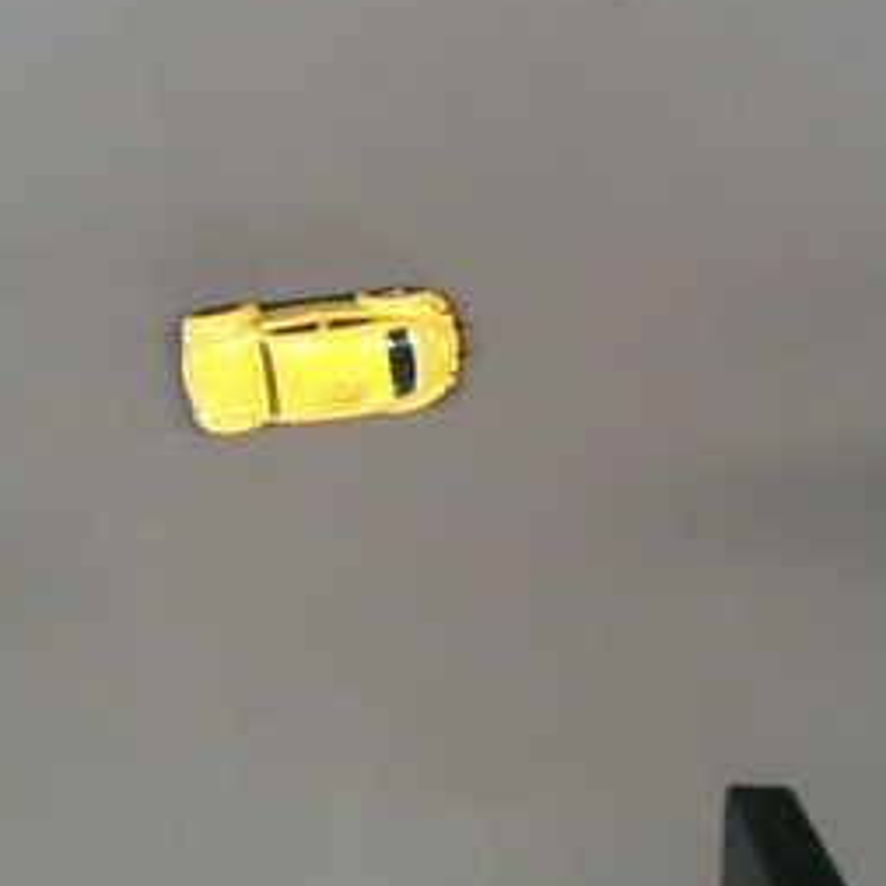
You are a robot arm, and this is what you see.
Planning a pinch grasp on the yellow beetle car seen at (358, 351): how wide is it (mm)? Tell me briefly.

My estimate is 46mm.

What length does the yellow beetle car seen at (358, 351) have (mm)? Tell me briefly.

107mm.

